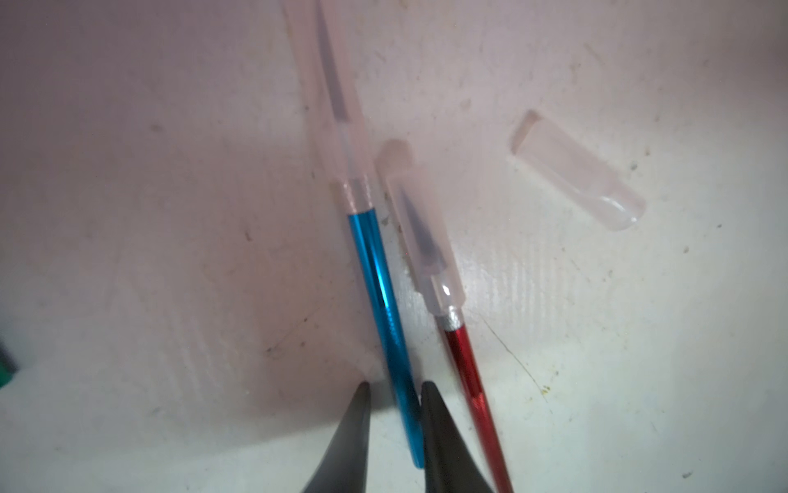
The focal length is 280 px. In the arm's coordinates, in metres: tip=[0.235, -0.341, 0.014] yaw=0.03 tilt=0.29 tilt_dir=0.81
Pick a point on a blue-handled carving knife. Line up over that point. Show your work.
Blue-handled carving knife: pixel (378, 291)
Where the gripper would land: (395, 398)
Error right in the image ≈ -0.006 m
Error up in the image ≈ 0.039 m
Image right, in the arm's axes = (cos(yaw), sin(yaw)) = (cos(0.03), sin(0.03)) = (1.000, 0.030)
Image up, in the arm's axes = (-sin(yaw), cos(yaw)) = (-0.030, 1.000)
Move = error right × image right + error up × image up = -0.006 × (1.000, 0.030) + 0.039 × (-0.030, 1.000) = (-0.007, 0.039) m
Goal = tip + move = (0.235, -0.341) + (-0.007, 0.039) = (0.228, -0.302) m
Distance to move = √((-0.007)² + 0.039²) = 0.040 m
Lined up before the move (within 0.02 m)? 0.040 ≥ 0.02, so no
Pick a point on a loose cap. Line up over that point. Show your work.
Loose cap: pixel (574, 171)
Where the gripper would land: (395, 398)
Error right in the image ≈ 0.057 m
Error up in the image ≈ 0.071 m
Image right, in the arm's axes = (cos(yaw), sin(yaw)) = (cos(0.03), sin(0.03)) = (1.000, 0.030)
Image up, in the arm's axes = (-sin(yaw), cos(yaw)) = (-0.030, 1.000)
Move = error right × image right + error up × image up = 0.057 × (1.000, 0.030) + 0.071 × (-0.030, 1.000) = (0.055, 0.073) m
Goal = tip + move = (0.235, -0.341) + (0.055, 0.073) = (0.290, -0.268) m
Distance to move = √(0.055² + 0.073²) = 0.091 m
Lined up before the move (within 0.02 m)? 0.091 ≥ 0.02, so no
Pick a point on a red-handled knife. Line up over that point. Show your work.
Red-handled knife: pixel (470, 376)
Where the gripper would land: (395, 398)
Error right in the image ≈ 0.026 m
Error up in the image ≈ 0.006 m
Image right, in the arm's axes = (cos(yaw), sin(yaw)) = (cos(0.03), sin(0.03)) = (1.000, 0.030)
Image up, in the arm's axes = (-sin(yaw), cos(yaw)) = (-0.030, 1.000)
Move = error right × image right + error up × image up = 0.026 × (1.000, 0.030) + 0.006 × (-0.030, 1.000) = (0.026, 0.007) m
Goal = tip + move = (0.235, -0.341) + (0.026, 0.007) = (0.261, -0.334) m
Distance to move = √(0.026² + 0.007²) = 0.027 m
Lined up before the move (within 0.02 m)? 0.027 ≥ 0.02, so no
